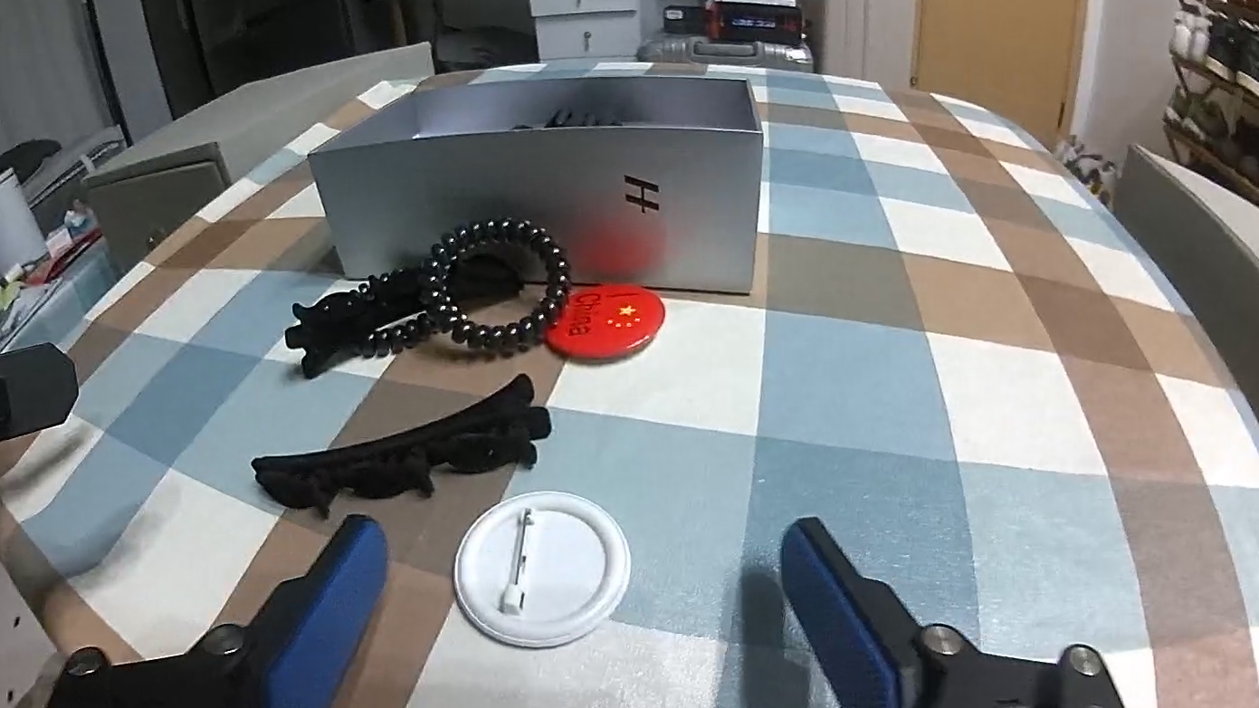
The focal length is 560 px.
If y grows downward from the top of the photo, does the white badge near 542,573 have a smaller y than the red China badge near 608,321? no
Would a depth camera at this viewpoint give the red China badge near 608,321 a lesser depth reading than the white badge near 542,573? no
